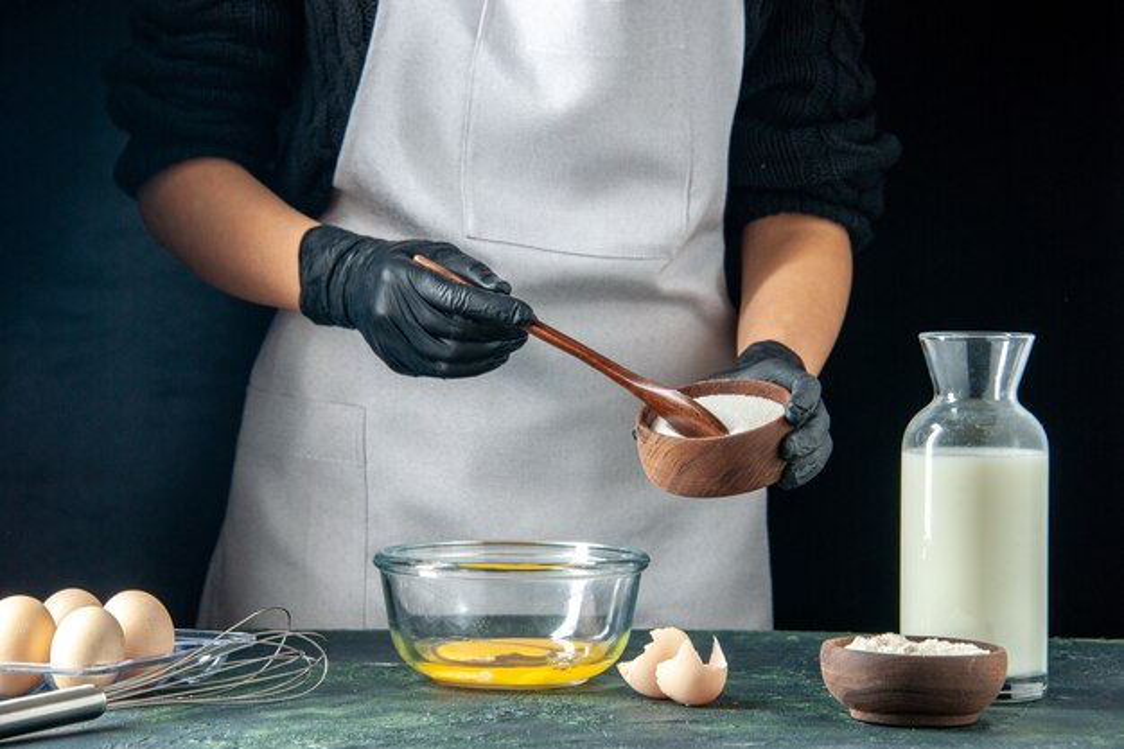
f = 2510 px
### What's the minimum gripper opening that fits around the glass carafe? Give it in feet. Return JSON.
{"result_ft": 0.3}

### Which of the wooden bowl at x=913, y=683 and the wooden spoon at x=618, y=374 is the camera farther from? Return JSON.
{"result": "wooden spoon"}

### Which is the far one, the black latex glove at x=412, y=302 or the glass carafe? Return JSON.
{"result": "black latex glove"}

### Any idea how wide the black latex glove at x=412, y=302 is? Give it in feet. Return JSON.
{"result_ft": 0.3}

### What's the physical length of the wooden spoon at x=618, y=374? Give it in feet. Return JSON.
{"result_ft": 0.8}

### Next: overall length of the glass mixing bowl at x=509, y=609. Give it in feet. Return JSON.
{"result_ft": 0.5}

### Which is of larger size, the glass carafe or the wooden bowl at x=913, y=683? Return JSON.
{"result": "glass carafe"}

